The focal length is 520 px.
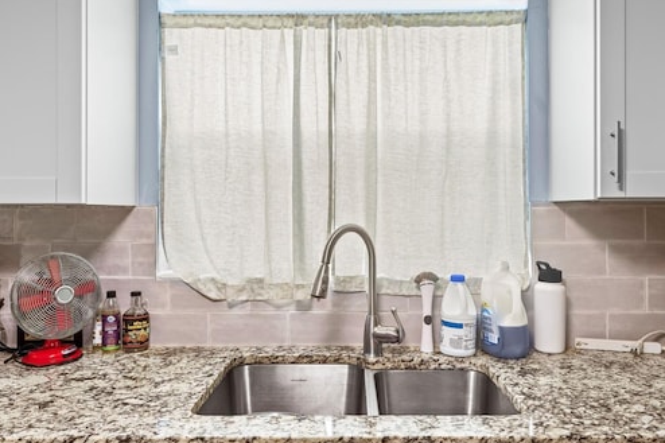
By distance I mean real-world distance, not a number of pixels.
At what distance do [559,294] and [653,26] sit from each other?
802mm

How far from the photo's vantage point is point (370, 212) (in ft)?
5.72

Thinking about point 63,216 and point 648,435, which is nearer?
point 648,435

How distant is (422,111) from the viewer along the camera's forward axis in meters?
1.72

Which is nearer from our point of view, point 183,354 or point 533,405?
point 533,405

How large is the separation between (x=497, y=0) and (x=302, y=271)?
1.12 meters

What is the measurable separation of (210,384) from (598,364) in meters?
1.12

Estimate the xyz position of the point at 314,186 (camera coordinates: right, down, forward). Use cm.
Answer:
(-6, -12, 175)

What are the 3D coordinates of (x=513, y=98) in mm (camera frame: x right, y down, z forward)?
(603, -408, 1708)

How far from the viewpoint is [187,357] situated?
164 centimetres

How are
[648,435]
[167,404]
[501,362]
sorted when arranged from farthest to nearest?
[501,362]
[167,404]
[648,435]

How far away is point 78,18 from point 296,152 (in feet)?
2.36

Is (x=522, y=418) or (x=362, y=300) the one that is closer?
(x=522, y=418)

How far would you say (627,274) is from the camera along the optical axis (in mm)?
1688

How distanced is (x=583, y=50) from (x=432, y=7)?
1.75ft

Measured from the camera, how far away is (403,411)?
158 cm

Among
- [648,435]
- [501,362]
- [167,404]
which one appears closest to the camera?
[648,435]

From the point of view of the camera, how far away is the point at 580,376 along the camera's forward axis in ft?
4.60

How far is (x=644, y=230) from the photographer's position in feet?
5.50

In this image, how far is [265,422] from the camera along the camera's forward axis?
1.14 metres

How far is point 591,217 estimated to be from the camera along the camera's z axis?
1.70m

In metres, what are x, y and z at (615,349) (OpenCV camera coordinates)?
(0.91, 0.41, 1.64)

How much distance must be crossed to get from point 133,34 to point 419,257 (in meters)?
1.19
